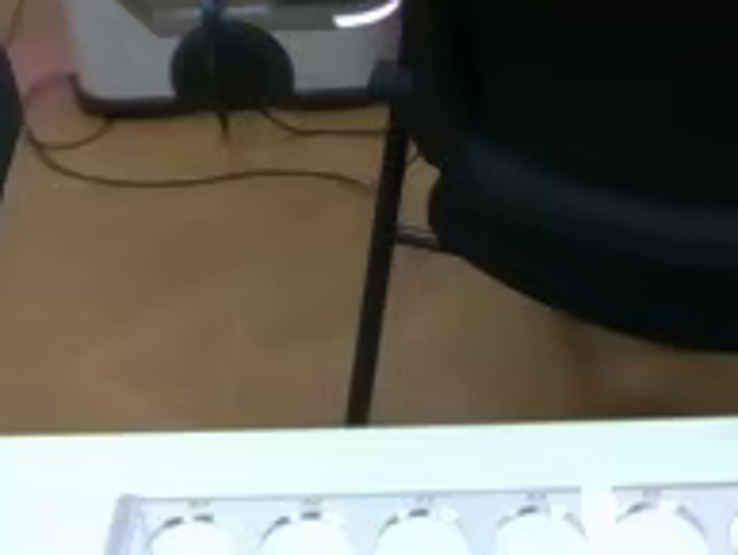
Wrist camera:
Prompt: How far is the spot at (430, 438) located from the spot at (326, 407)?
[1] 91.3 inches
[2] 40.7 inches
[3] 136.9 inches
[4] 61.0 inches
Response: 2

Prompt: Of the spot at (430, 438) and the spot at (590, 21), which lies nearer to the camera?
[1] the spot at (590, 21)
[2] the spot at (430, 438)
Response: 2

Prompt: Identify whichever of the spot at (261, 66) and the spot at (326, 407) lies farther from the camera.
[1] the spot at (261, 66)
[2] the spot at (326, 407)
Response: 1

